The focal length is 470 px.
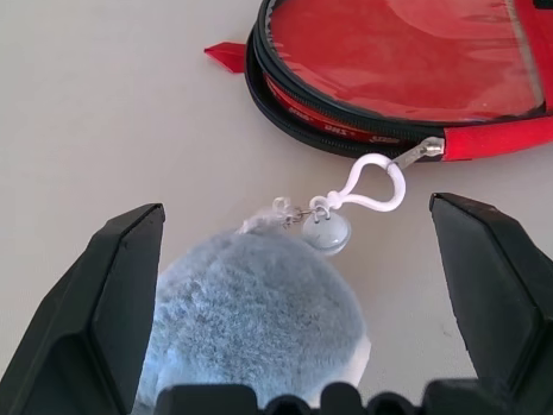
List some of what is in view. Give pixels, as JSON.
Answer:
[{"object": "white clip", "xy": [369, 184]}, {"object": "blue-grey plush charm", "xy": [256, 309]}]

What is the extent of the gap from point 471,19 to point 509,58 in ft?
0.118

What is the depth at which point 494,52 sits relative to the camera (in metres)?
0.271

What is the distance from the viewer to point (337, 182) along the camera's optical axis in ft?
0.805

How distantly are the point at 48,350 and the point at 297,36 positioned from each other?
24.3 centimetres

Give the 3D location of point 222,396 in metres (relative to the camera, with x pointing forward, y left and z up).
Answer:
(0.063, 0.007, -0.025)

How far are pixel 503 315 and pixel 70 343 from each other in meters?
0.076

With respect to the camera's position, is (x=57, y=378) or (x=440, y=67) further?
(x=440, y=67)

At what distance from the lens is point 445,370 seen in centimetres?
19.3

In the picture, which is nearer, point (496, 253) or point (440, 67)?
point (496, 253)

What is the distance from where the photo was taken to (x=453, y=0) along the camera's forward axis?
293mm

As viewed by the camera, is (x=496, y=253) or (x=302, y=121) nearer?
(x=496, y=253)

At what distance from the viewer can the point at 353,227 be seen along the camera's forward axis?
231mm

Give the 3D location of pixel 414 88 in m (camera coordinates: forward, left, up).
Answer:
(0.256, -0.075, 0.065)

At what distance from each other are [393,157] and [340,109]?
0.035 meters

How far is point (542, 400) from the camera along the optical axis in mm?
81

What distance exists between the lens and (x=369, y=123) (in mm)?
228

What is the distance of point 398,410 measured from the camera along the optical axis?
0.063 m
